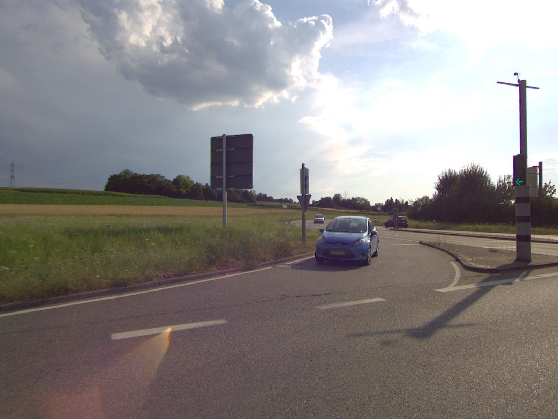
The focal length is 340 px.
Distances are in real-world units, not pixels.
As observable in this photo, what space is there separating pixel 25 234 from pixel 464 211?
176 feet

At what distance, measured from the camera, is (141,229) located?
1255 centimetres

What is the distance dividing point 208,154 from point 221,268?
9.47m

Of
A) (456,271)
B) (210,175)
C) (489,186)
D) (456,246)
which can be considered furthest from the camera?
(489,186)

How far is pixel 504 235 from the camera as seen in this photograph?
902 inches

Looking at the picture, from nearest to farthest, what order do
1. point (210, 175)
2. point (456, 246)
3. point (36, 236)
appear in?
point (36, 236), point (456, 246), point (210, 175)

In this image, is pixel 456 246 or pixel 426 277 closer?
pixel 426 277

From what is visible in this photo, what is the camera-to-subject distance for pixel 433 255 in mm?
12139

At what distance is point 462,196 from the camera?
50.5 meters

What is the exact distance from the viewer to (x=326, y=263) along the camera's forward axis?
33.3 ft

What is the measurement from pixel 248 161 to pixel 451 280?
1086cm

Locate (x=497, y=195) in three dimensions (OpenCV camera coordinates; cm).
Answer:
(3141, -197, 4801)

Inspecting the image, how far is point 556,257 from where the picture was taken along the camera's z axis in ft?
36.2

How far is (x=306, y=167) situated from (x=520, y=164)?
26.9ft

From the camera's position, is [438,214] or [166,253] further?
[438,214]

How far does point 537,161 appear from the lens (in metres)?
12.7

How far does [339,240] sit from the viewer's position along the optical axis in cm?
1053

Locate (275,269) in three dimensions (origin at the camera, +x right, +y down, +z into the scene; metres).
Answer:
(-0.09, 1.50, 8.98)

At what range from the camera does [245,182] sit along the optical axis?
16436 mm

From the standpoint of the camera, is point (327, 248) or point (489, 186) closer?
point (327, 248)

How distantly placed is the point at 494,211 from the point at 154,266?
4940 centimetres

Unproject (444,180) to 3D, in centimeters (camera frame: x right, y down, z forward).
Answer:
(2960, -495, 6013)

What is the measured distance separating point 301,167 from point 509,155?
7954 millimetres
